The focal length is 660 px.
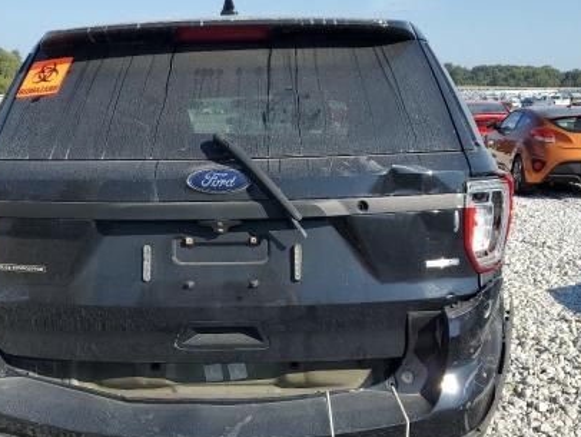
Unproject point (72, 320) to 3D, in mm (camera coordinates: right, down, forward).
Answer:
(-694, 323, 2029)

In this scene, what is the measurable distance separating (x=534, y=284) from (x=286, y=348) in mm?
4515

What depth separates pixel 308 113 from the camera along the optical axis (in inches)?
86.7

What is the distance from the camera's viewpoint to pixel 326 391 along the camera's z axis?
2.08 meters

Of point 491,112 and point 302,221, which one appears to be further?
point 491,112

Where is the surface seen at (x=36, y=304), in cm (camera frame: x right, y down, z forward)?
(-81, 27, 204)

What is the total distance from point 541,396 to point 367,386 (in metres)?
2.10

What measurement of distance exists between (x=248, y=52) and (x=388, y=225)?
0.79 meters

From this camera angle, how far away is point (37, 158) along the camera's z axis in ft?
6.90

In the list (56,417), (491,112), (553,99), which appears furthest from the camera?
(553,99)

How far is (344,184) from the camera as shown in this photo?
2029 mm

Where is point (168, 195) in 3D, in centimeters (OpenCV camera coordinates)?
(-37, -7, 197)

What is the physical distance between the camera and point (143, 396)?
2056 mm

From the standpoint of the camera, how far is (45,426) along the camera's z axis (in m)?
1.95

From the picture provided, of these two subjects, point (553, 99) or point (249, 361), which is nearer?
point (249, 361)

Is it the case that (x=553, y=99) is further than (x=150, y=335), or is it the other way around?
(x=553, y=99)

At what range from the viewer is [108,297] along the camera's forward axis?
6.58ft

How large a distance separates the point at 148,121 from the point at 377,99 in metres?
0.77

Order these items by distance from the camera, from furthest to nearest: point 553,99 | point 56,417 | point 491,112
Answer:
point 553,99 > point 491,112 > point 56,417

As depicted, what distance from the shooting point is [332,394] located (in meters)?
2.07

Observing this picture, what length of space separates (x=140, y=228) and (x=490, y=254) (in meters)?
1.13

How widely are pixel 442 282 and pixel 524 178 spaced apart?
9.89 m

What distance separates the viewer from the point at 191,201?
1.97 metres
